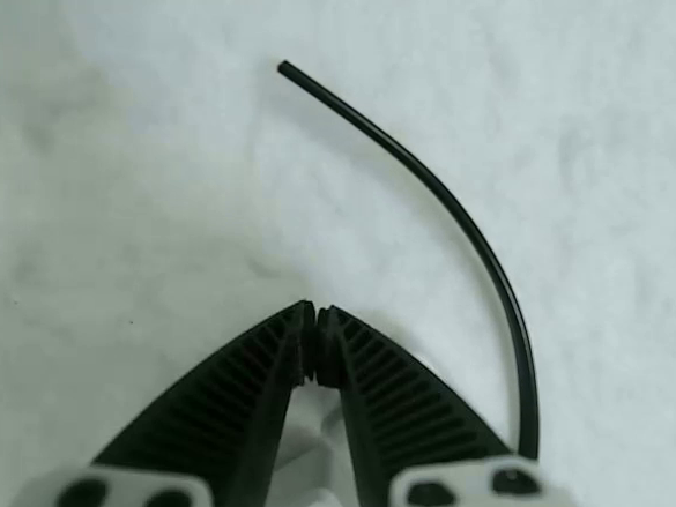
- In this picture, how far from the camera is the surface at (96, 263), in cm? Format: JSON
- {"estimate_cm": 14.0}
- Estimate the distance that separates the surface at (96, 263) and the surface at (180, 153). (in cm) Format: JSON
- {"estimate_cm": 3.7}
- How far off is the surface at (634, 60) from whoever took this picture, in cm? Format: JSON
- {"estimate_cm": 12.7}
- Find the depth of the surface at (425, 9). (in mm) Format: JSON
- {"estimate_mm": 129}
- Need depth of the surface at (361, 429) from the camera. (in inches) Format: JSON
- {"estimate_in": 3.7}
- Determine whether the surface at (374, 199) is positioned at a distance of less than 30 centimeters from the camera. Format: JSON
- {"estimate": true}
